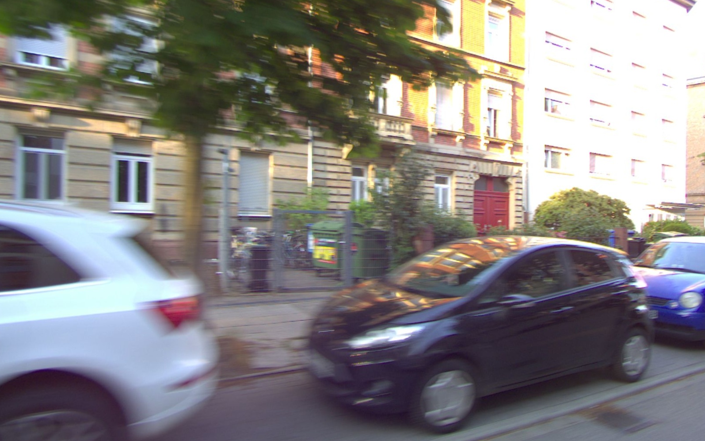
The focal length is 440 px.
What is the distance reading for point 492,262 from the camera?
13.0 feet

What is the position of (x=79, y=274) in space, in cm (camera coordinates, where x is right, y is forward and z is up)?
(-146, 241, -28)

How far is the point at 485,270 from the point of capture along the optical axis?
3.73 metres

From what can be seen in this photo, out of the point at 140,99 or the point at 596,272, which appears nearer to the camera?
the point at 596,272

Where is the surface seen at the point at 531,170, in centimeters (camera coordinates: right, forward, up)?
(896, 2131, 238)

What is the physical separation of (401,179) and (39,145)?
42.6 ft

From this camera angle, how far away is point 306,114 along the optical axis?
224 inches

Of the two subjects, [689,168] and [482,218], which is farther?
[689,168]

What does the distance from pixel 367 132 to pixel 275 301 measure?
11.8 ft

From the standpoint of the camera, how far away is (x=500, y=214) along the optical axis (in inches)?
816

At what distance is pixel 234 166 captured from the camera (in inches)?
576

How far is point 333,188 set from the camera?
16.3 meters

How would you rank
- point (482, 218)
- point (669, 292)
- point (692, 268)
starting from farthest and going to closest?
point (482, 218), point (692, 268), point (669, 292)

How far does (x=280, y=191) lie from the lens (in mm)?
15302

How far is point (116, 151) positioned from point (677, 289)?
16.9 metres

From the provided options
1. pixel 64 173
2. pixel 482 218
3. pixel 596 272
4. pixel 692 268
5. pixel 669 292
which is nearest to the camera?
pixel 596 272

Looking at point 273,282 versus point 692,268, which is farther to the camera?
point 273,282

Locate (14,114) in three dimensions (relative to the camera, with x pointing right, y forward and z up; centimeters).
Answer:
(-880, 1196, 265)

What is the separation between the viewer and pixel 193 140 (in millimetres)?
4695

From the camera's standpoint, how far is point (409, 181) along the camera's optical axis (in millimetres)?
9590

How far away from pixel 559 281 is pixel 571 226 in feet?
36.1

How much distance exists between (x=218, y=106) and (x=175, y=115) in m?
0.66

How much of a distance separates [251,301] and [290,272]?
358cm
